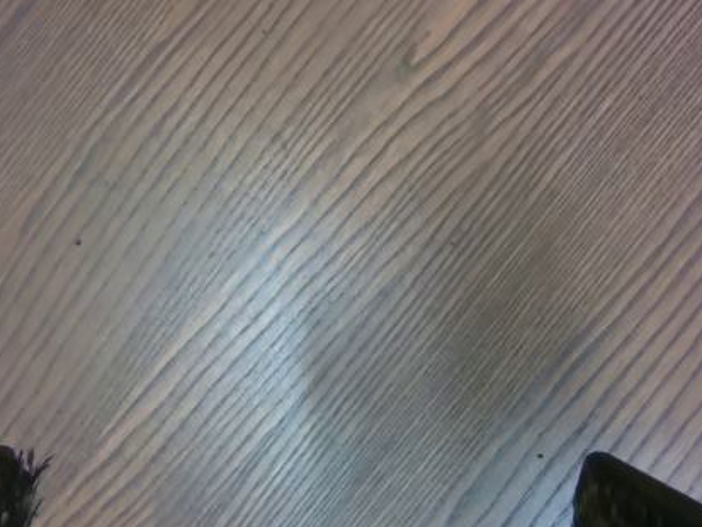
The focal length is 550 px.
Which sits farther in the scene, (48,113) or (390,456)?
(48,113)

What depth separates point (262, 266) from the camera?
307 millimetres

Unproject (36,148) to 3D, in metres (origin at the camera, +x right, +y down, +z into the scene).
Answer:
(-0.188, -0.069, 0.316)

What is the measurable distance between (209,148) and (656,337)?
0.26 metres

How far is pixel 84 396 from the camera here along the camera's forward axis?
0.991 feet

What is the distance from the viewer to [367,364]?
30.1 centimetres

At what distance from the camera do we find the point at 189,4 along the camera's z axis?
0.32 metres

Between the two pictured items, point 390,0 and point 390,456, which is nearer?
point 390,456

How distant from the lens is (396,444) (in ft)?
0.97

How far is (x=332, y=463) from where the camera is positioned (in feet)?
0.97

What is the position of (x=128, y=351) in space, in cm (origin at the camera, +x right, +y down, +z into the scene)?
(-12.7, 5.0, 30.4)

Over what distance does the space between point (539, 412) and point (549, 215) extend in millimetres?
105

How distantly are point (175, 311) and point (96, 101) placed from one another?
0.442ft

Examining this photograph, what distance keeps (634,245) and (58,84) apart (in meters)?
0.34

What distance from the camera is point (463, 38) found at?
316mm

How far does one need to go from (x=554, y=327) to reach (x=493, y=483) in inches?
3.50

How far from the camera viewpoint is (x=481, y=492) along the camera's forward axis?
0.29 meters

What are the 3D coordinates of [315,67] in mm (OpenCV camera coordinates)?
(-21, -112, 316)

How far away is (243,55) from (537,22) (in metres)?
0.17

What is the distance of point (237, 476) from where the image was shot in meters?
0.30
